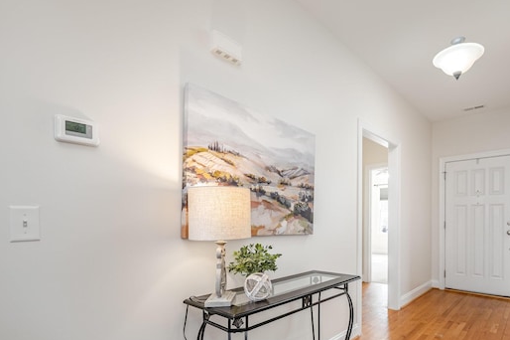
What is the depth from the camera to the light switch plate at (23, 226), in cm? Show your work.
Opposite edges: (25, 205), (25, 241)
True size across the line of sight ≈ 12.4 cm
Size in the image = 241 − 205 = 36 px
Focal length ≈ 300 px
Distance from the camera = focal length × true size ÷ size in the image = 300 × 12.4 ÷ 36 = 103.3 cm
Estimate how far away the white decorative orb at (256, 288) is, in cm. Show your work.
Opposite edges: (243, 287), (272, 287)
True size across the line of sight ≈ 14.4 cm
Size in the image = 272 − 243 = 29 px
Distance from the camera = focal length × true size ÷ size in the image = 300 × 14.4 ÷ 29 = 149.0 cm
